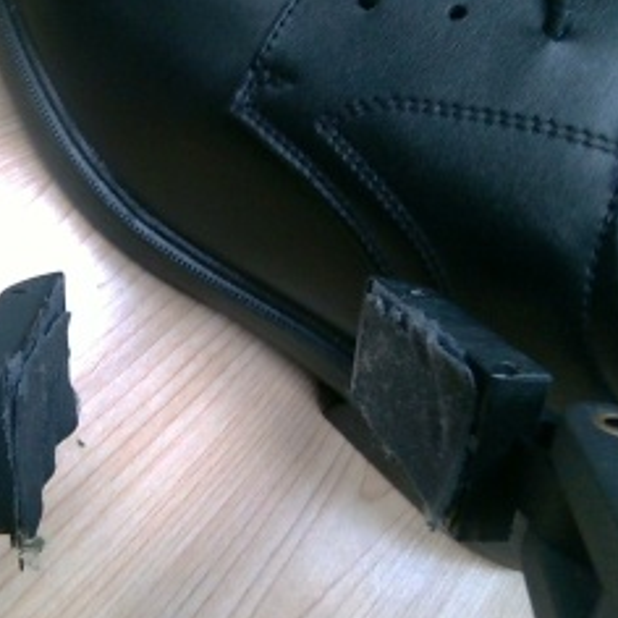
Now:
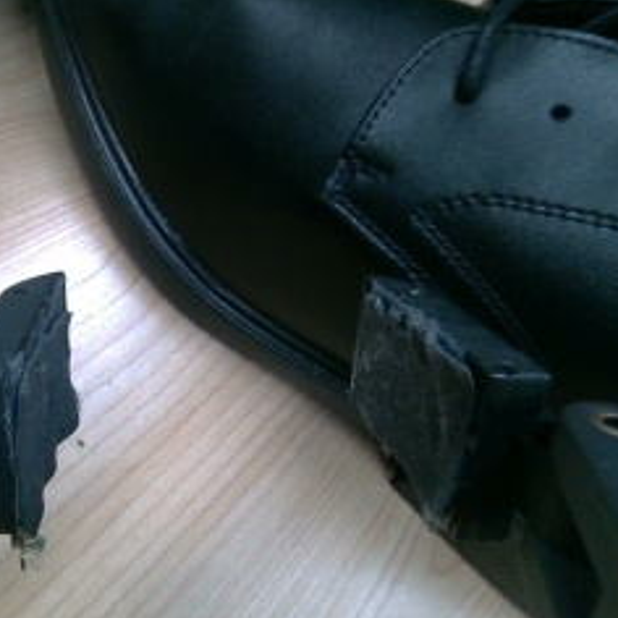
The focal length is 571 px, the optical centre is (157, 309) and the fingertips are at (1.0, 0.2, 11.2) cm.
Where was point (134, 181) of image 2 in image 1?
[61, 112]
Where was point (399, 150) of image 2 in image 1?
[303, 57]
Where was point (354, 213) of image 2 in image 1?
[262, 124]
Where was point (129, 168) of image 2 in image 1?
[56, 100]
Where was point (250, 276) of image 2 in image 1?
[173, 201]
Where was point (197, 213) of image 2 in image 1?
[122, 139]
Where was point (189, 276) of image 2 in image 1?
[116, 204]
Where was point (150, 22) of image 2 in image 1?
out of view
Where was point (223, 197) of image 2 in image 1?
[143, 120]
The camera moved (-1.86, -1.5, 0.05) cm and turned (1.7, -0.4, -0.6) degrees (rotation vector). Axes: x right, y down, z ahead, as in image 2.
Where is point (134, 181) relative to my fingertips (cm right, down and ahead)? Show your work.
Match in image 1: (61, 112)
Lens distortion: small
Without the rotation = (61, 112) rotated by (-1.7, 0.4, 0.6) degrees = (68, 130)
Shift in x = 68 - 134 = -66 px
Pixels from centre = 68 - 157 = -89 px
Depth = (focal length · move right - pixels from centre · move ahead) / shift = (571 · (-1.86) - (-89) · 0.05) / (-66) = (-1062.06 - (-4.45)) / (-66) = -1057.61 / (-66) = 16.0 cm
Right of the camera = (x - centre x) · depth / focal length = (134 - 157) · 16.0 / 571 = -0.6 cm
Down from the camera = (y - centre y) · depth / focal length = (181 - 309) · 16.0 / 571 = -3.6 cm
Offset = (right, down, depth) - fingertips = (-0.6, -3.6, 16.0) - (1.0, 0.2, 11.2) = (-1.6, -3.8, 4.8) cm
Would the fingertips close on that exact spot? no
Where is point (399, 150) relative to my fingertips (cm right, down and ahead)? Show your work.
Match in image 1: (303, 57)
Lens distortion: small
Without the rotation = (303, 57) rotated by (-1.7, 0.4, 0.6) degrees = (308, 78)
Shift in x = 308 - 399 = -91 px
Pixels from centre = 308 - 157 = 151 px
Depth = (focal length · move right - pixels from centre · move ahead) / shift = (571 · (-1.86) - 151 · 0.05) / (-91) = (-1062.06 - 7.55) / (-91) = -1069.61 / (-91) = 11.8 cm
Right of the camera = (x - centre x) · depth / focal length = (399 - 157) · 11.8 / 571 = 5.0 cm
Down from the camera = (y - centre y) · depth / focal length = (150 - 309) · 11.8 / 571 = -3.3 cm
Offset = (right, down, depth) - fingertips = (5.0, -3.3, 11.8) - (1.0, 0.2, 11.2) = (4.0, -3.5, 0.6) cm
Would the fingertips close on that exact spot? no
